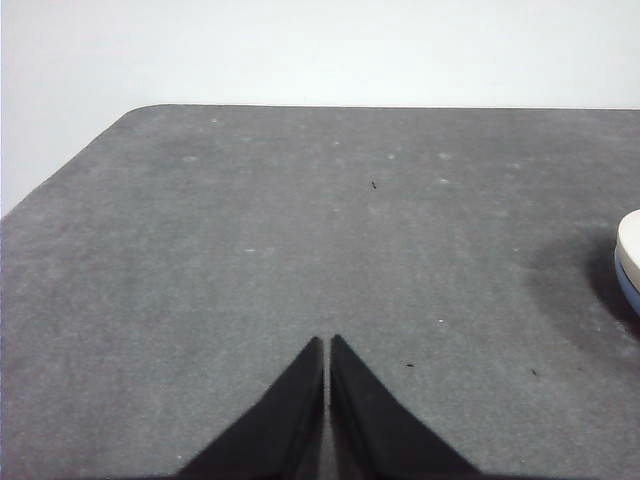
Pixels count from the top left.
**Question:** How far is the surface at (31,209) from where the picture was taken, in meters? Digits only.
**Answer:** 0.423

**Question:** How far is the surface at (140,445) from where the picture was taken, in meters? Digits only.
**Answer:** 0.226

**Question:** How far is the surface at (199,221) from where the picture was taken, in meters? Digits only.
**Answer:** 0.409

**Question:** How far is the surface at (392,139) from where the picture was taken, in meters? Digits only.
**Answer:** 0.595

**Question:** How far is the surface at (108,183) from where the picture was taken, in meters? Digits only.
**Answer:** 0.470

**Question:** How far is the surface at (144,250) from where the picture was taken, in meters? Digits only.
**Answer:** 0.369

